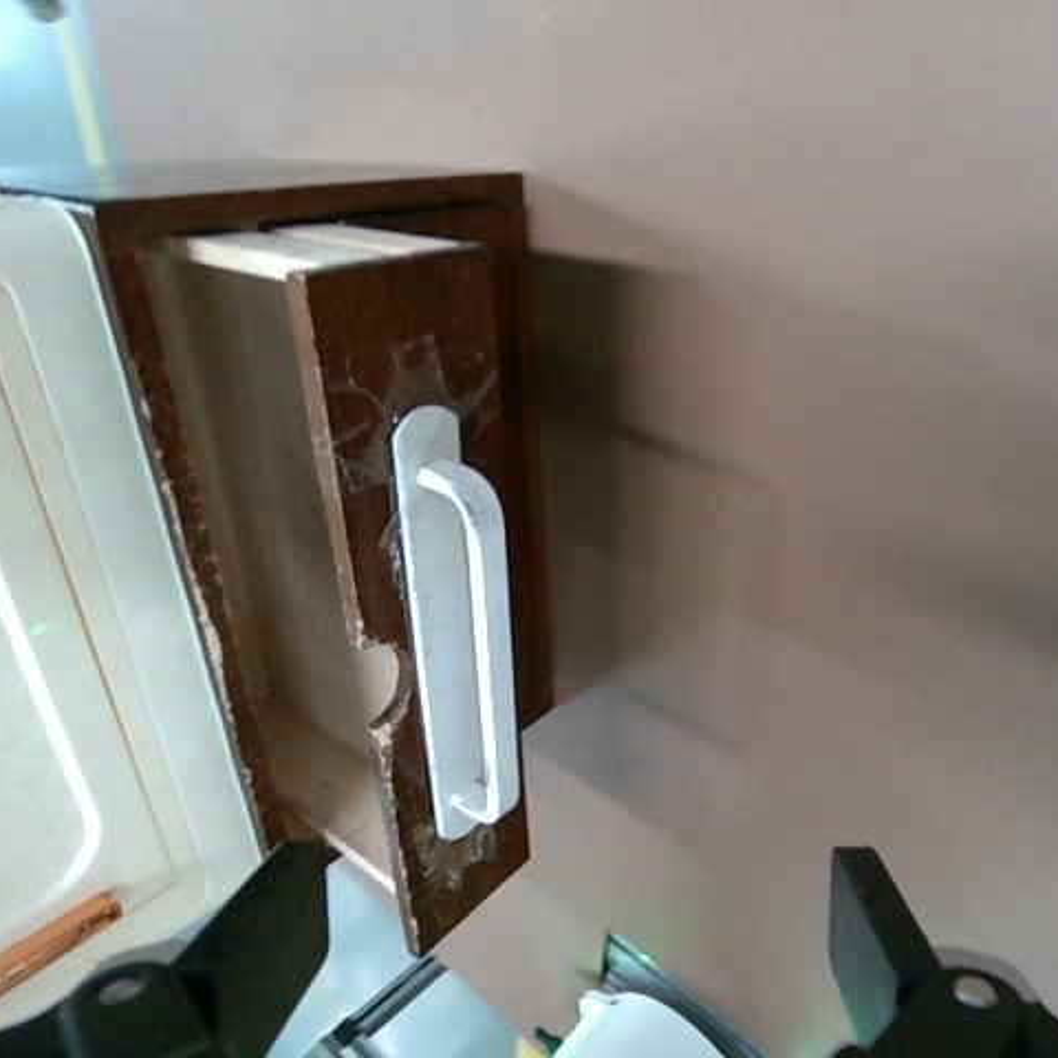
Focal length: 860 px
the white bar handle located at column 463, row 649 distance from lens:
14.0 inches
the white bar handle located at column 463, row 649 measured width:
1.6 inches
